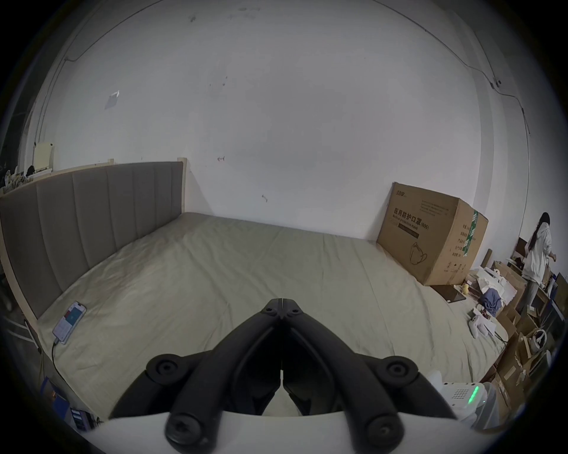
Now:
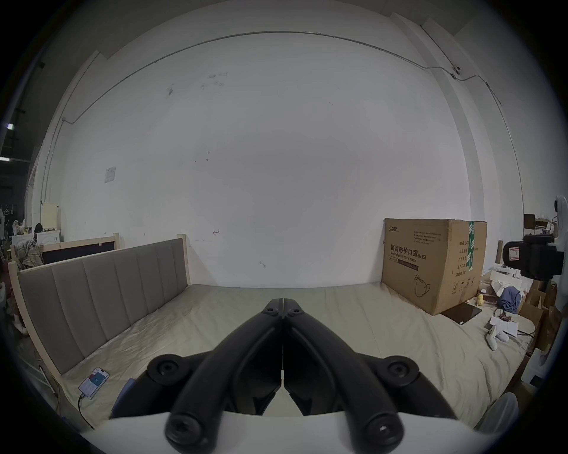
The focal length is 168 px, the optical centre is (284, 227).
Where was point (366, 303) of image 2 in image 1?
[363, 257]
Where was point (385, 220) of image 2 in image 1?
[394, 183]
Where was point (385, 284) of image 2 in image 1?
[380, 245]
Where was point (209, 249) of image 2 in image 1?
[210, 176]
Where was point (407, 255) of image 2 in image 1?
[409, 221]
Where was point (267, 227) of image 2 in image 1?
[277, 160]
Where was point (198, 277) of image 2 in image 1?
[193, 205]
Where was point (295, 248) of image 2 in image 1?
[301, 187]
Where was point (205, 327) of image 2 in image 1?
[199, 253]
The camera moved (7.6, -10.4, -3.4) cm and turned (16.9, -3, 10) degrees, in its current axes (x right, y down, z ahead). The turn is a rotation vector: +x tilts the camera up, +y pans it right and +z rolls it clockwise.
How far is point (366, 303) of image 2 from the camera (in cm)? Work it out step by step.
Match in image 1: (363, 257)
Lens distortion: too large to triangulate
Depth by eye ≈ 82.4 cm
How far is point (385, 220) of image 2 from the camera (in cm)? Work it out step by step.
Match in image 1: (394, 183)
Lens distortion: too large to triangulate
Depth by eye ≈ 115.2 cm
